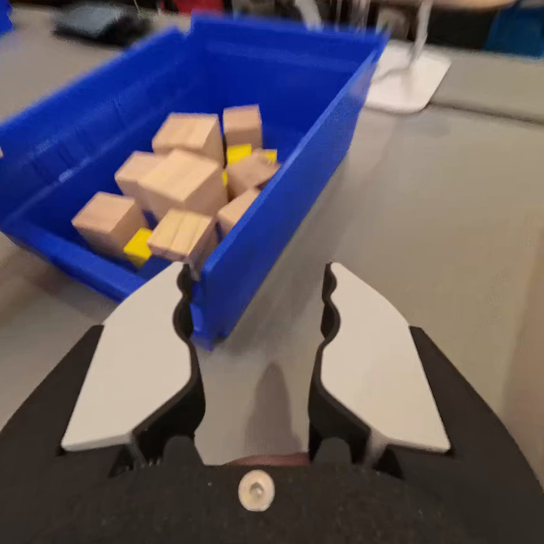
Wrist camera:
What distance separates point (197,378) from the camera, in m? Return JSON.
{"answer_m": 0.071}

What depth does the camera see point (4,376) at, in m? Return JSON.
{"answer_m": 0.203}

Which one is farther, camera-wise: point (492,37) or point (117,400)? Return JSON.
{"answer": "point (492,37)"}

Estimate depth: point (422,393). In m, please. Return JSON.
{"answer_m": 0.070}

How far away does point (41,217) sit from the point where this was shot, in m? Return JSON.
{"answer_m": 0.246}

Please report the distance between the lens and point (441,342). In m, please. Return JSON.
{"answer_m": 0.210}

